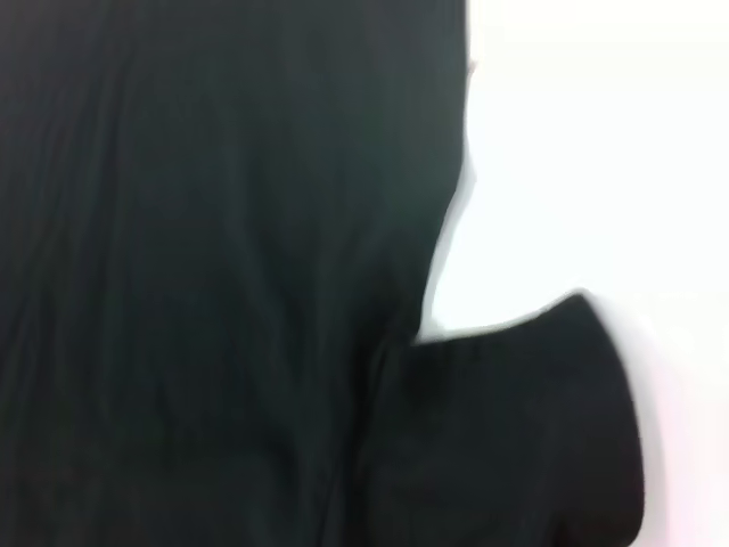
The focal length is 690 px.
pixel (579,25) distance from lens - 31.7 cm
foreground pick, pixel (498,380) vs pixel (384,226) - pixel (498,380)
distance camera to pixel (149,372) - 33.5 cm
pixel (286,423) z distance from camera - 29.1 cm
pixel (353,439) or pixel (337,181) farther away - pixel (337,181)
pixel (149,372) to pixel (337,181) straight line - 12.9 cm
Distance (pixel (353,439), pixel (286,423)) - 3.3 cm
